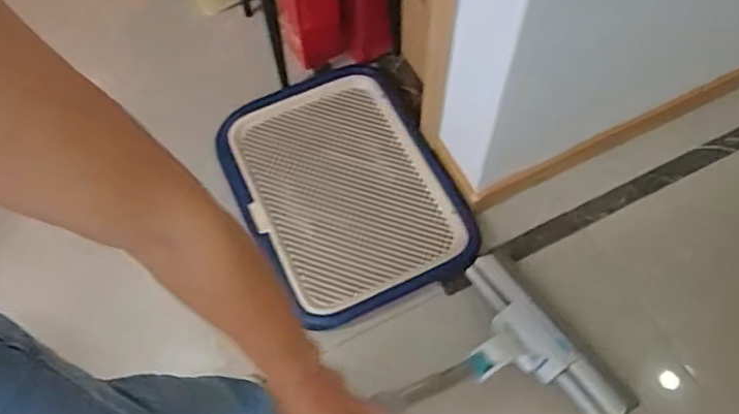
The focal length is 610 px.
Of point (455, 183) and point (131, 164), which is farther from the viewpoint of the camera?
point (455, 183)

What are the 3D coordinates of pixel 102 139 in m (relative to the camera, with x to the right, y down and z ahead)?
(-0.137, -0.034, 0.313)

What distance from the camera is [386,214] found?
1347 mm

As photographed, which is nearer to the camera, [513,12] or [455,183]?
[513,12]

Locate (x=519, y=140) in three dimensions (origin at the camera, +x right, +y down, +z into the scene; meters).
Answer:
(0.299, -0.132, 1.218)

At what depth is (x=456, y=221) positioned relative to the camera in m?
1.296

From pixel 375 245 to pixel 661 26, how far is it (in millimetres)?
680

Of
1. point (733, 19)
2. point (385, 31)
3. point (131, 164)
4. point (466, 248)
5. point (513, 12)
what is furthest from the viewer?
point (385, 31)

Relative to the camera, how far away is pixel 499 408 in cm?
136.0

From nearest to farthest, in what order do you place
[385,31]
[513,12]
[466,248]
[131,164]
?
[131,164], [513,12], [466,248], [385,31]

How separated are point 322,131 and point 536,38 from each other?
0.588m

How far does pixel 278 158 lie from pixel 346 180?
0.177 metres

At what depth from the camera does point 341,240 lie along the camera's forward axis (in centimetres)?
133.0

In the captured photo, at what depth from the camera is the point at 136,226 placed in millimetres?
339

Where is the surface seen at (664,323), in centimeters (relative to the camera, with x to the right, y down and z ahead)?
(63.1, 25.0, 130.5)

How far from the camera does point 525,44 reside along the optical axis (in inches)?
41.48

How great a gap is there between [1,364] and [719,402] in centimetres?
128.4

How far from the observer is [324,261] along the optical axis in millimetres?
1303

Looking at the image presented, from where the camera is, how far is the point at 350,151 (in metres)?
1.424

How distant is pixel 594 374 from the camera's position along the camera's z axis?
1.117 m

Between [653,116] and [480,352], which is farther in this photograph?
[653,116]

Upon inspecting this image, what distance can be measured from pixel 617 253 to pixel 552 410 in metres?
0.373

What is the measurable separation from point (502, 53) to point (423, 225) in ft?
1.325
